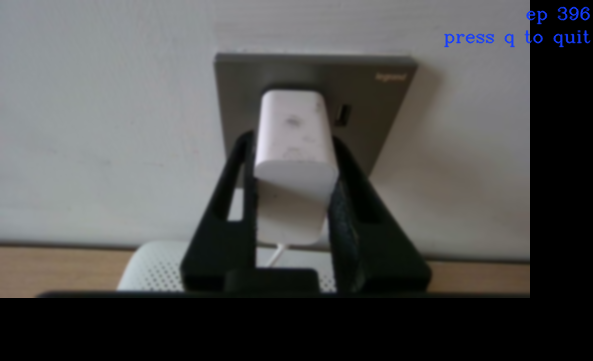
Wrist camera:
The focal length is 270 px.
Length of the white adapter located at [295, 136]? About 2.8 in.
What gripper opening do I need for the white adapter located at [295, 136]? Probably around 1.2 in.
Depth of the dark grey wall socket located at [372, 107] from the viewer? I'd estimate 4.9 in.
